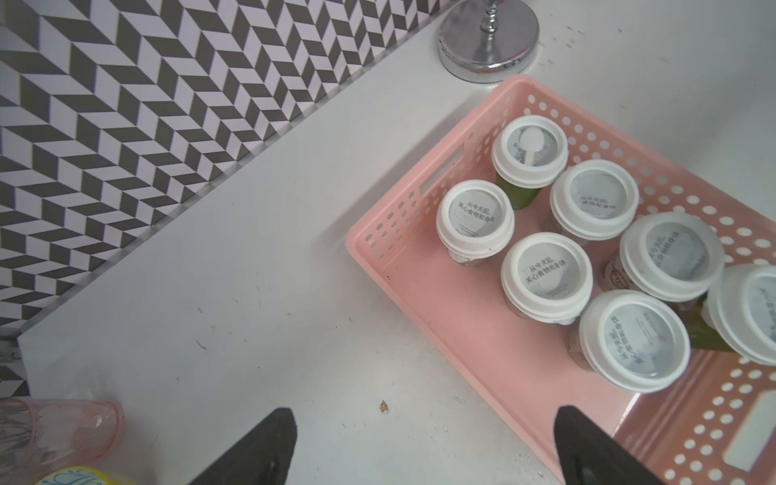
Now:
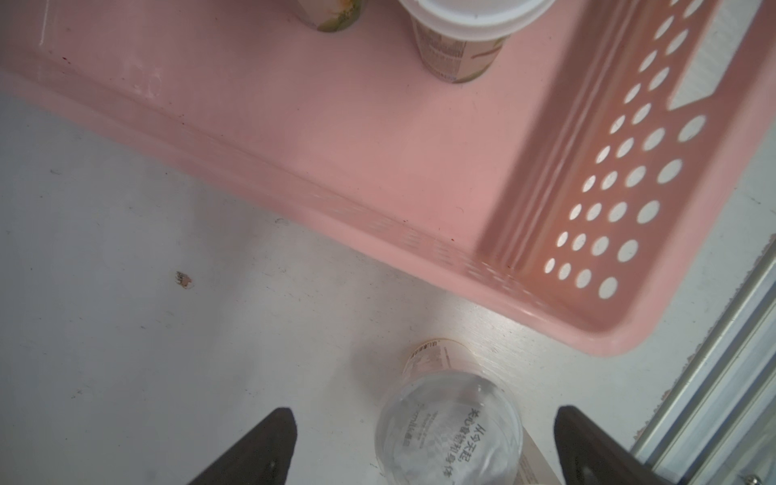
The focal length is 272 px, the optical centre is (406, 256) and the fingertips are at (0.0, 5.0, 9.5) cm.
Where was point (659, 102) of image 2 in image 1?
[718, 449]
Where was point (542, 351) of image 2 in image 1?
out of view
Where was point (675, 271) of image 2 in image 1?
out of view
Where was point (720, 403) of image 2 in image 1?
out of view
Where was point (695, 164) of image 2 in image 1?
out of view
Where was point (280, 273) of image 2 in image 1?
[443, 431]
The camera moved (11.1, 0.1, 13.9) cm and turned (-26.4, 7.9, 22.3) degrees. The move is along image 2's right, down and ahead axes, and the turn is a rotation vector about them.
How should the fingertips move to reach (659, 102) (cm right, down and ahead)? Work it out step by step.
In image 1: (718, 449)
Lens distortion: small, but non-square pixels can throw off triangulation
Depth ≈ 11.6 cm
Right of the camera ≈ 10.8 cm
Down from the camera ≈ -6.2 cm
From the fingertips = (right, down, depth) - fingertips = (10.8, -6.2, 11.6) - (0.0, 5.0, 9.5) = (10.8, -11.2, 2.1) cm
Between the fingers? no
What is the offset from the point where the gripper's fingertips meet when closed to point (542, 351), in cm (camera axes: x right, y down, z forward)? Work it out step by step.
In image 1: out of view, so can't triangulate
Depth ≈ 18.1 cm
Right of the camera ≈ 9.0 cm
Down from the camera ≈ 5.9 cm
From the fingertips = (right, down, depth) - fingertips = (9.0, 5.9, 18.1) - (0.0, 5.0, 9.5) = (9.0, 0.9, 8.6) cm
Between the fingers? no
